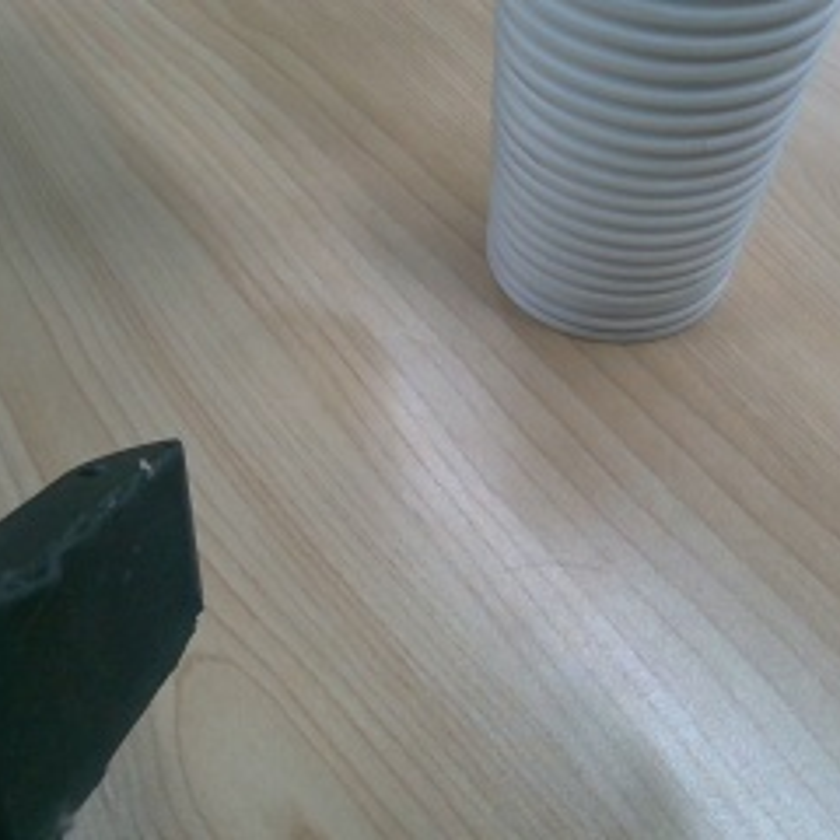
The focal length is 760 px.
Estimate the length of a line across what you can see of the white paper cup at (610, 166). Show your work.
Physical size ≈ 6.5 cm
Edge pixels: (494, 161), (767, 173)
Size in pixels = √((767 - 494)² + (173 - 161)²) = 273 px
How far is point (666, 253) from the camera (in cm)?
18.4
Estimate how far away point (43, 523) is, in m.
0.07
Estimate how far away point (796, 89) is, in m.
0.16
